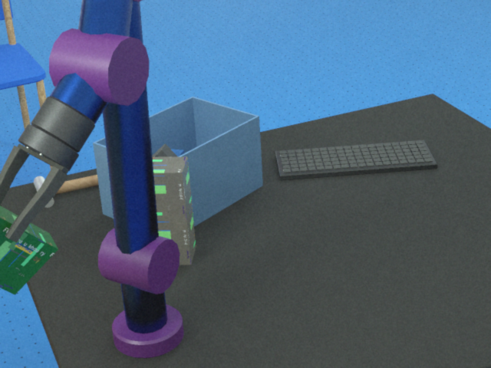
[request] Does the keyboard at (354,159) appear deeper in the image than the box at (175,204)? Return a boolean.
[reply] True
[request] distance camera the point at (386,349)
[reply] I'd say 1.57 m.
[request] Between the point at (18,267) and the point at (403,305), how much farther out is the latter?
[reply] 0.40 m behind.
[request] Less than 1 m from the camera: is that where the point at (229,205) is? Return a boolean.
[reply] False
